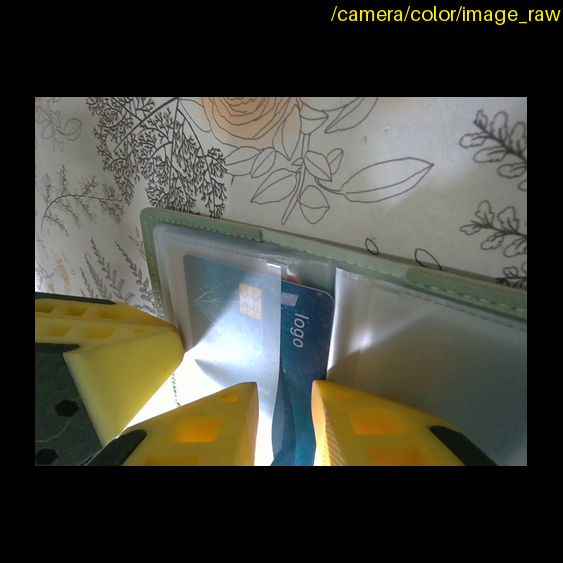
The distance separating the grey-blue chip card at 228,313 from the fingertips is 3.5 centimeters.
